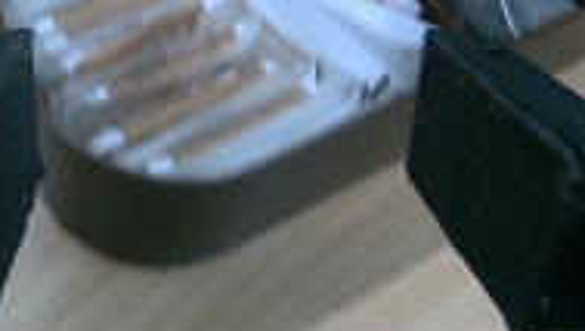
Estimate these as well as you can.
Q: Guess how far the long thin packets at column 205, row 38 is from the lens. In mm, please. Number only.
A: 192
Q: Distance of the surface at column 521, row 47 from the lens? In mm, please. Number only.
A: 211
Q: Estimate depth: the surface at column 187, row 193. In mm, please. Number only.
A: 167
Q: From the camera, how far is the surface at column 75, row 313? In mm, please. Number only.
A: 194
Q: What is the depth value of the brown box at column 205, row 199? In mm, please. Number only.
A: 173
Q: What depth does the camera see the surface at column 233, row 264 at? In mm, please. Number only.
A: 215
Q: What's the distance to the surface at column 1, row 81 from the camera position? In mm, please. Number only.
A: 85
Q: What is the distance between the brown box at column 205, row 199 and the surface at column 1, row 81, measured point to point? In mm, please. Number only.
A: 91
